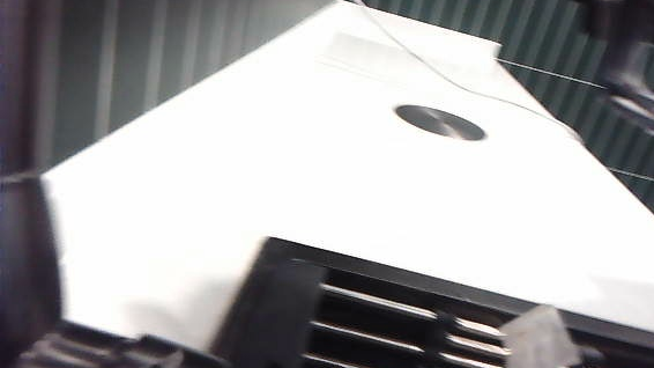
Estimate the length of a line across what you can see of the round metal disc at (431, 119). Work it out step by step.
Physical span: about 15.6 cm
Edge pixels: (395, 110), (484, 134)
Span in pixels = sqrt((484 - 395)^2 + (134 - 110)^2) = 92 px
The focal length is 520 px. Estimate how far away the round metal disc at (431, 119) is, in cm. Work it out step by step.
Depth = focal length * physical span / span in pixels = 520 * 15.6 / 92 = 88.2 cm
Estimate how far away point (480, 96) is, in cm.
117.9
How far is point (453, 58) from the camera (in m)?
1.642
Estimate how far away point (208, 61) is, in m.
0.551
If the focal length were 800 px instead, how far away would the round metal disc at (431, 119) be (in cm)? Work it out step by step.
Depth = focal length * physical span / span in pixels = 800 * 15.6 / 92 = 135.7 cm
